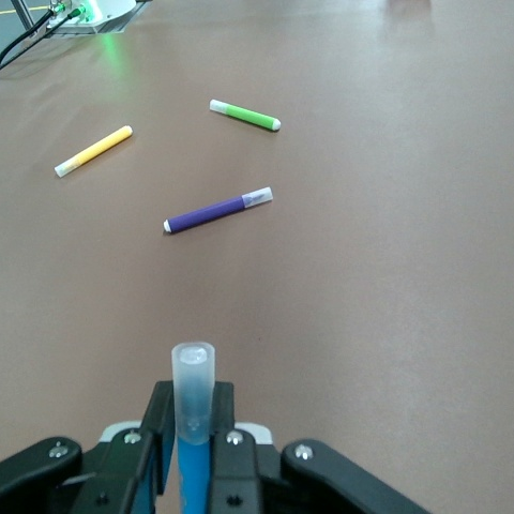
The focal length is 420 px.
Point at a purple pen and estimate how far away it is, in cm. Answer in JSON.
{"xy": [177, 224], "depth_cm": 48.2}
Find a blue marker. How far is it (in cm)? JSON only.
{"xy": [192, 358], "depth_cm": 14.4}
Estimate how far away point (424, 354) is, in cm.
34.2
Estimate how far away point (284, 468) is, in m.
0.109
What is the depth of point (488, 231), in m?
0.411
